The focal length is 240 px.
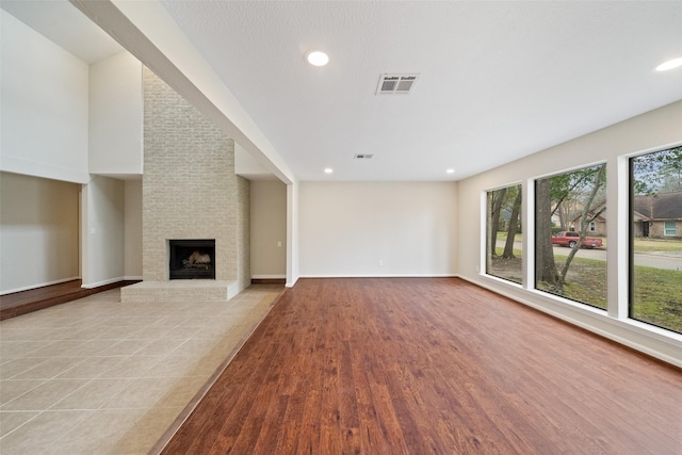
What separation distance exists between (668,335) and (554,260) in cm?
157

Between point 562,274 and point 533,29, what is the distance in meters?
3.68

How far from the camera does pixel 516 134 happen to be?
312 centimetres

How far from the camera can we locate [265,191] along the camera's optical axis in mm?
6160

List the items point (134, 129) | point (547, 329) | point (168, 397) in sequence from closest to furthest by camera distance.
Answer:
point (168, 397) < point (547, 329) < point (134, 129)

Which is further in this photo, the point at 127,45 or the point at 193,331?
the point at 193,331

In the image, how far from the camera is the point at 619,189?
109 inches

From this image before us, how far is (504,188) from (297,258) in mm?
4873

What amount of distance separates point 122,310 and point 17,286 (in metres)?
2.51

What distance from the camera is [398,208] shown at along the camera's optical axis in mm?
6348

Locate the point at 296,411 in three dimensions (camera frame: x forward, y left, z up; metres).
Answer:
(1.72, 0.31, -1.31)

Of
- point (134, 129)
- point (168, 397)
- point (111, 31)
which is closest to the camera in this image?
point (111, 31)

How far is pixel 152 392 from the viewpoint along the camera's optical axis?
208 cm

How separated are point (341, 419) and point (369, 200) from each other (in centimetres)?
515

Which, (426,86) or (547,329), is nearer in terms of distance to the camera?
(426,86)

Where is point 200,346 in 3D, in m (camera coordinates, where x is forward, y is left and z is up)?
(2.90, 1.68, -1.43)

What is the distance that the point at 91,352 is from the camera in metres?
2.75

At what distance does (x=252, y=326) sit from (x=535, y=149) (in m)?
4.93

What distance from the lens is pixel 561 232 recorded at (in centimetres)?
375

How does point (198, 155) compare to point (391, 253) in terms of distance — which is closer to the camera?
point (198, 155)

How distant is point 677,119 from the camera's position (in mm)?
2305

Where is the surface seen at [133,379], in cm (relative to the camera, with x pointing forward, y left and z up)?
(226, 193, -142)

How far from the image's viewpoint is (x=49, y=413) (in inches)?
72.9
